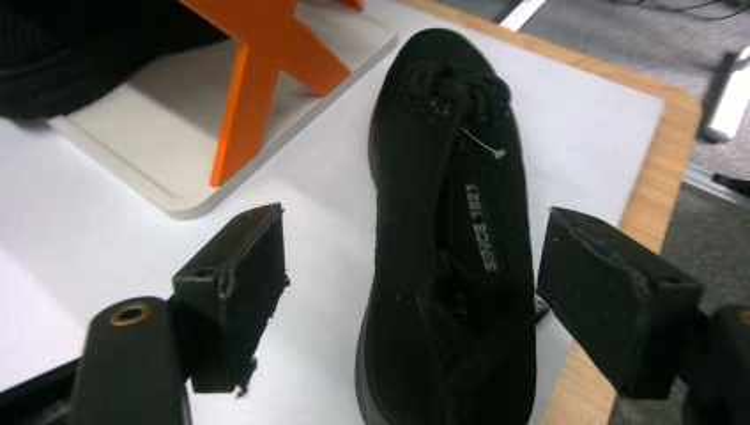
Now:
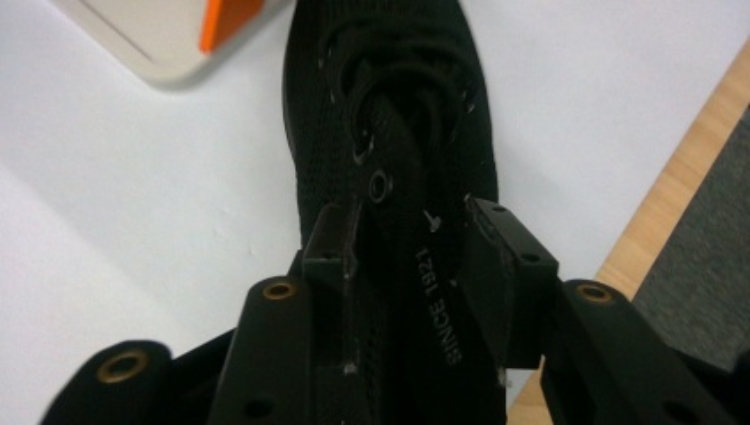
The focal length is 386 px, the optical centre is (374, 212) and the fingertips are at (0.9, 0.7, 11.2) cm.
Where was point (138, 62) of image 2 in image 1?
[160, 198]
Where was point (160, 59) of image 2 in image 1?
[179, 194]
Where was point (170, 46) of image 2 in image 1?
[188, 183]
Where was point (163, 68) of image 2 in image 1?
[182, 202]
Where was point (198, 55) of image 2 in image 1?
[211, 190]
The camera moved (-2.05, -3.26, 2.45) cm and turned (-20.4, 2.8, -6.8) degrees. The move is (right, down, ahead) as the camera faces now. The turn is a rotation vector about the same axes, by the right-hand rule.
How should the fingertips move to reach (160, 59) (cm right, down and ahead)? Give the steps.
Same point in image 1: (179, 194)
Lens distortion: small
Without the rotation = (179, 194) rotated by (20.4, -2.8, 6.8) degrees = (146, 17)
Disparity in y = 17 - 59 = -42 px
Pixels from centre = 17 - 212 = -195 px
Depth = (focal length * move down - pixels from centre * move ahead) / disparity = (386 * (-3.26) - (-195) * 2.45) / (-42) = (-1258.36 - (-477.75)) / (-42) = -780.61 / (-42) = 18.6 cm
Right of the camera = (x - centre x) * depth / focal length = (160 - 374) * 18.6 / 386 = -10.3 cm
Down from the camera = (y - centre y) * depth / focal length = (59 - 212) * 18.6 / 386 = -7.4 cm
From the fingertips = (right, down, depth) - fingertips = (-10.3, -7.4, 18.6) - (0.9, 0.7, 11.2) = (-11.2, -8.1, 7.4) cm
If I closed now, would that point be between the fingertips? no
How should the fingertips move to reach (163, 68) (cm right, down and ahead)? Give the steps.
Same point in image 1: (182, 202)
Lens distortion: small
Without the rotation = (182, 202) rotated by (20.4, -2.8, 6.8) degrees = (151, 27)
Disparity in y = 27 - 68 = -41 px
Pixels from centre = 27 - 212 = -185 px
Depth = (focal length * move down - pixels from centre * move ahead) / disparity = (386 * (-3.26) - (-185) * 2.45) / (-41) = (-1258.36 - (-453.25)) / (-41) = -805.11 / (-41) = 19.6 cm
Right of the camera = (x - centre x) * depth / focal length = (163 - 374) * 19.6 / 386 = -10.7 cm
Down from the camera = (y - centre y) * depth / focal length = (68 - 212) * 19.6 / 386 = -7.3 cm
From the fingertips = (right, down, depth) - fingertips = (-10.7, -7.3, 19.6) - (0.9, 0.7, 11.2) = (-11.6, -8.0, 8.4) cm
If I closed now, would that point be between the fingertips? no
